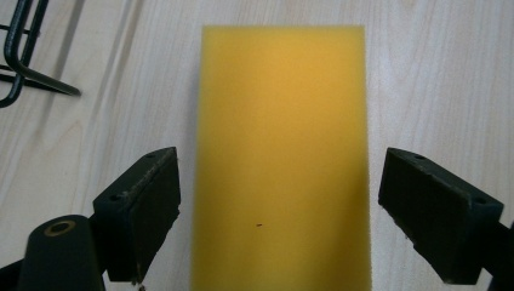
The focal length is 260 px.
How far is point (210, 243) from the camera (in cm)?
10.0
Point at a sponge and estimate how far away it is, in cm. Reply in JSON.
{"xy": [281, 158], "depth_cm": 10.3}
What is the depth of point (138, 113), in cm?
14.4
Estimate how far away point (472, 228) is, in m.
0.063
